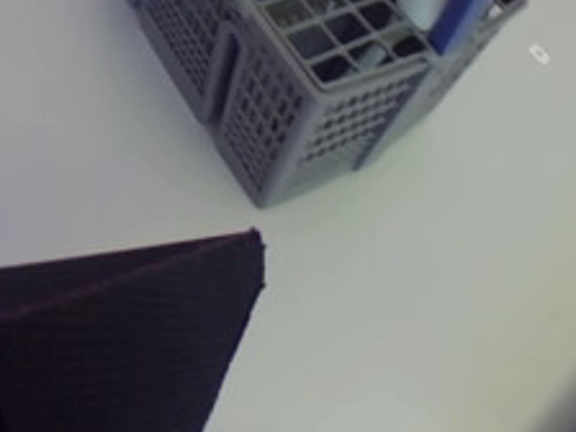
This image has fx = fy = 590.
Query: what's the real distance the point at column 45, row 165 to the point at column 19, row 173
I need it in m.
Result: About 0.016 meters, straight-line.
Query: Camera-to-point at column 222, row 137 range (m)?
Result: Depth: 0.315 meters.
Query: Where along the depth axis is the point at column 435, row 9, counting from the camera (m)?
Result: Maybe 0.233 meters.
Query: what depth is the point at column 147, row 83 at
I need it in m.
Result: Close to 0.339 meters.
Query: the point at column 425, row 276 further than 0.14 meters from cam
Result: yes
